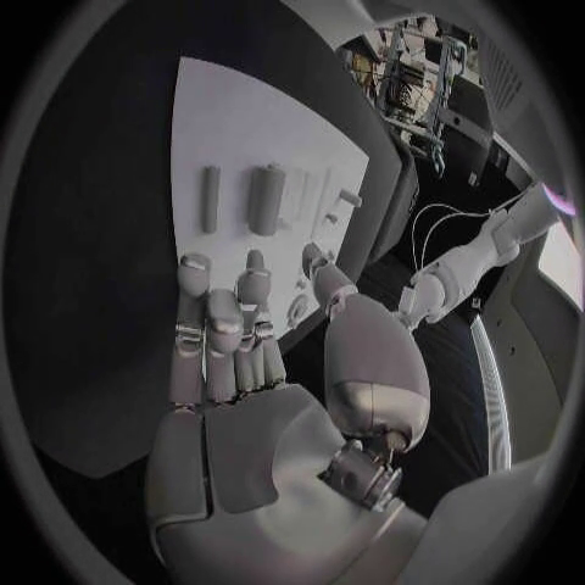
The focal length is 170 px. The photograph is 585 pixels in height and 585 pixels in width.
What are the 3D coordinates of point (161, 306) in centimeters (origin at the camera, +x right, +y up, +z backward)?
(-14.2, -1.4, -15.2)

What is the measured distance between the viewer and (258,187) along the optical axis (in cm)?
14.9

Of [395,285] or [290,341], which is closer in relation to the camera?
[290,341]

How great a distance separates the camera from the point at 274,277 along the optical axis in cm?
26.8

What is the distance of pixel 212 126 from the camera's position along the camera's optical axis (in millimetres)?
104

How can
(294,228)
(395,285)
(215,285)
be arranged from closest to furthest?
(215,285) < (294,228) < (395,285)

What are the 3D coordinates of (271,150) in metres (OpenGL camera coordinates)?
(-0.017, 0.122, -0.154)

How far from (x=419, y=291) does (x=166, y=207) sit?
0.438 metres

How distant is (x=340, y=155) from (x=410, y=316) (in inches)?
11.65

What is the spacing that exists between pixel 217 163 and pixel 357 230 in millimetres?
445

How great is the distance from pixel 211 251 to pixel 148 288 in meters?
0.077

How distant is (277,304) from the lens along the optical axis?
12.29 inches

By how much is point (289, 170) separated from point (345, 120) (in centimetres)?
13.8

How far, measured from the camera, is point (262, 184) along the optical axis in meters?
0.145

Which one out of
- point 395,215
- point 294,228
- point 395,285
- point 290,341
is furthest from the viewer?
point 395,285

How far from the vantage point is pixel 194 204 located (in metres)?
0.130

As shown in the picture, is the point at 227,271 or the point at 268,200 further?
the point at 227,271

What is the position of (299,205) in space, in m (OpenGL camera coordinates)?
(0.017, 0.099, -0.225)

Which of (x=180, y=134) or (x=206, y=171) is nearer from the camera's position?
(x=180, y=134)

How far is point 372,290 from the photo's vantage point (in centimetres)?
181.8

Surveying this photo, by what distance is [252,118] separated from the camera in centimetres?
12.2

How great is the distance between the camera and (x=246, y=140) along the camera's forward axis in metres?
0.131

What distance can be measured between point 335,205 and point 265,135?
19.2 centimetres
